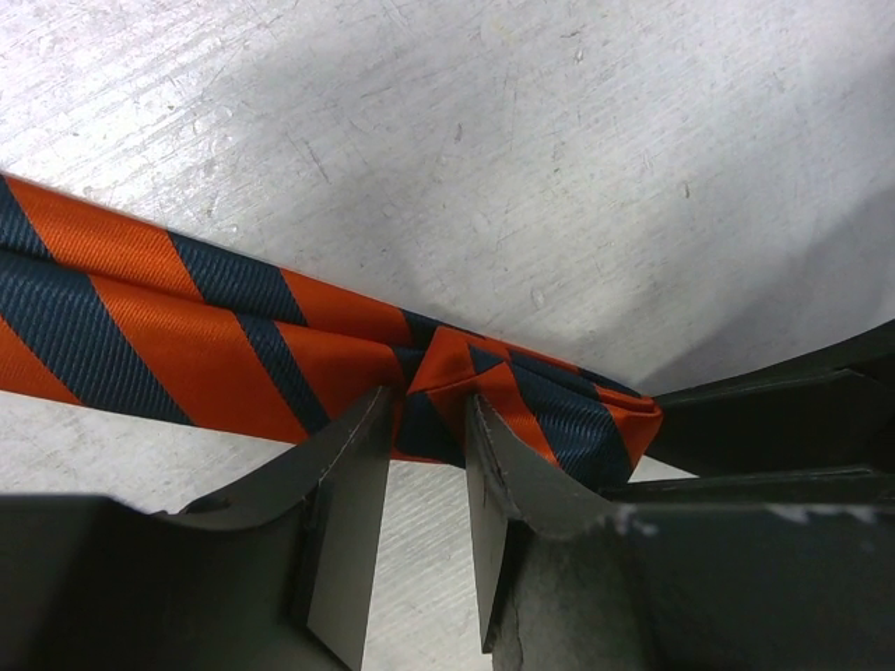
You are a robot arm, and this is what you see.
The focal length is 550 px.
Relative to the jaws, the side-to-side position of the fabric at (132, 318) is 6.6 centimeters to the left.
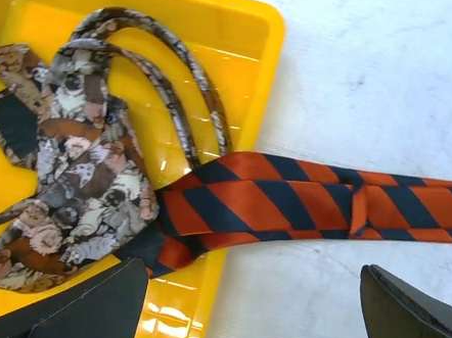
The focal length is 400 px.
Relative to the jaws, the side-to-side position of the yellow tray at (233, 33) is 2.2 centimeters to the left.
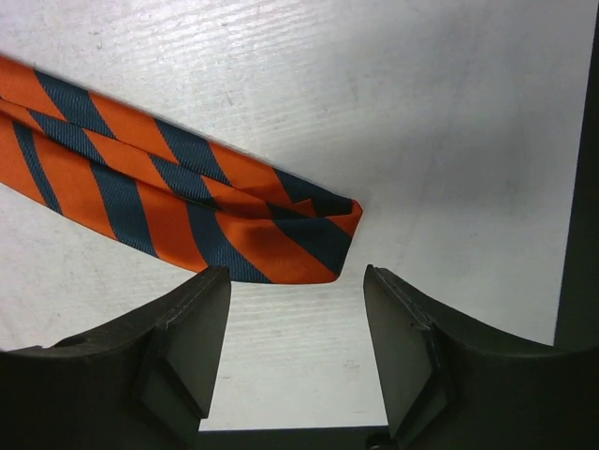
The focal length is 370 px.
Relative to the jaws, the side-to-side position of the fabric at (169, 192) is 6.5 centimeters to the left.
